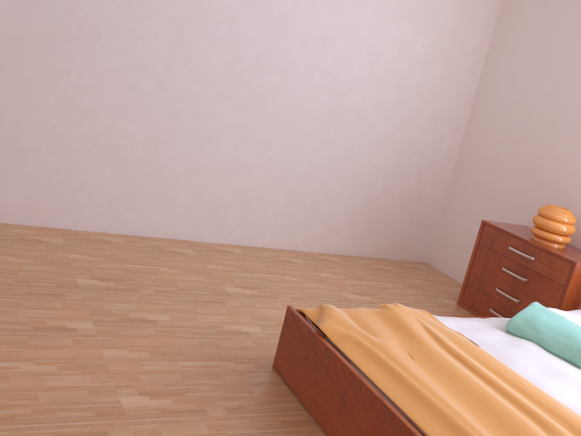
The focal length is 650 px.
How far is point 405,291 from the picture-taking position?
14.7 feet

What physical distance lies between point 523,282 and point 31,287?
281 cm

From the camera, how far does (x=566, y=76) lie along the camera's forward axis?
434cm

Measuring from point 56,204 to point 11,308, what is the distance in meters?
1.25

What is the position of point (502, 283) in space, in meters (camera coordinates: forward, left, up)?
(4.13, -1.37, -0.42)

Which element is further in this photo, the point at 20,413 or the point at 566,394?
the point at 566,394

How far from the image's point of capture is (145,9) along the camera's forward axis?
3888 mm

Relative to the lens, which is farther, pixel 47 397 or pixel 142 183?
pixel 142 183

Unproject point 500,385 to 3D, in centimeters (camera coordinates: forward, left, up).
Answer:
(240, -78, -63)

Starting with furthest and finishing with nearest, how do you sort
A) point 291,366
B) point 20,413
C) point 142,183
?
point 142,183 → point 291,366 → point 20,413

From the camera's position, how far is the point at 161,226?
4347 millimetres

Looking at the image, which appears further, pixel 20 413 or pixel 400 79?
pixel 400 79

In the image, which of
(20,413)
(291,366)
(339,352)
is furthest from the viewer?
(291,366)

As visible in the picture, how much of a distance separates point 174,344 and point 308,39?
2.40 m

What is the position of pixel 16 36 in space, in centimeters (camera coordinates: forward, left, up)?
(365, 152, 101)

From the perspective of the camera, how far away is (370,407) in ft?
7.33

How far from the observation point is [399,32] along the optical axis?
4.66 m

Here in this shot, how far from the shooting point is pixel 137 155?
4136 mm

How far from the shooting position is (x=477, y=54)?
16.4ft

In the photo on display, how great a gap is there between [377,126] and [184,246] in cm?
168

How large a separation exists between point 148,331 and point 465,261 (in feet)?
9.44

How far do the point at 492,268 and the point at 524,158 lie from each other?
0.92m

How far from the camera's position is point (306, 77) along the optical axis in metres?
4.46
